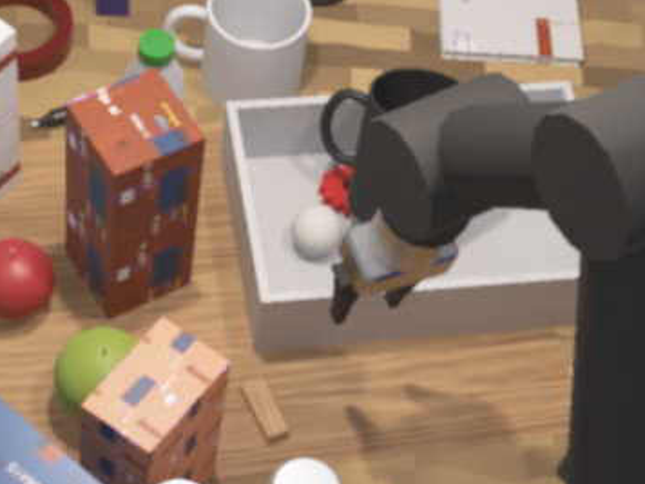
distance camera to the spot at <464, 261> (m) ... 1.55
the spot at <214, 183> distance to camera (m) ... 1.57
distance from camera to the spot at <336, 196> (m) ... 1.55
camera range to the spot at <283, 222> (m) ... 1.55
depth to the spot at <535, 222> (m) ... 1.58
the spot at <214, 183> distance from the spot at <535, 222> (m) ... 0.28
